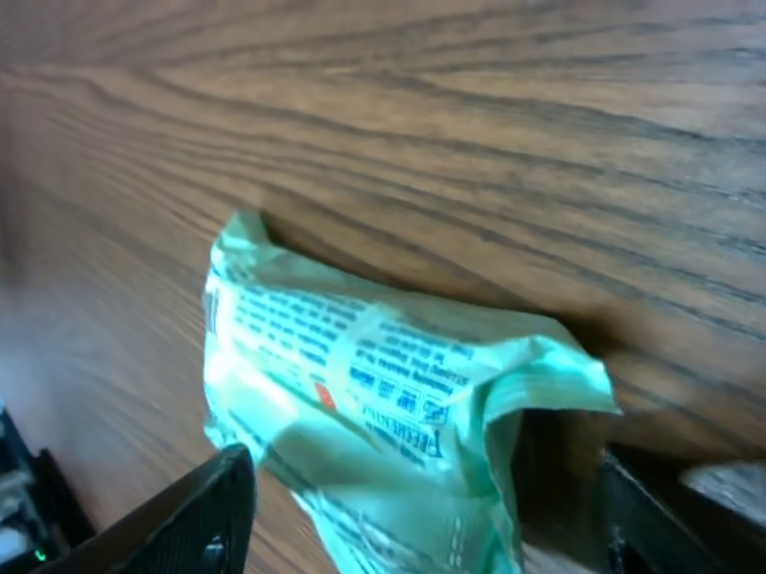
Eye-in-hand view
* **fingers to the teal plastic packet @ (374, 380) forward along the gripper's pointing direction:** 5 millimetres
